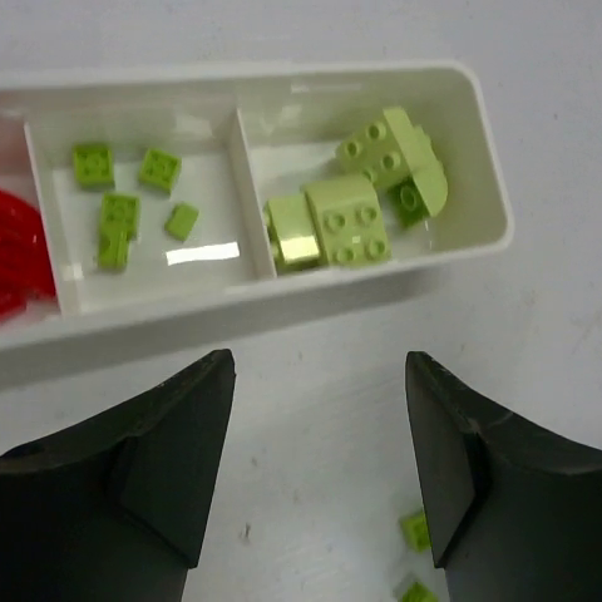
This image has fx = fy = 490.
Question: Sweeping your eyes across from the right edge, would the green brick @ x=93, y=162 be seen before or after the midpoint?
Answer: After

Question: If a hand at the photo's centre reaches for the green lego @ x=159, y=169, does it go right or left?
Answer: Left

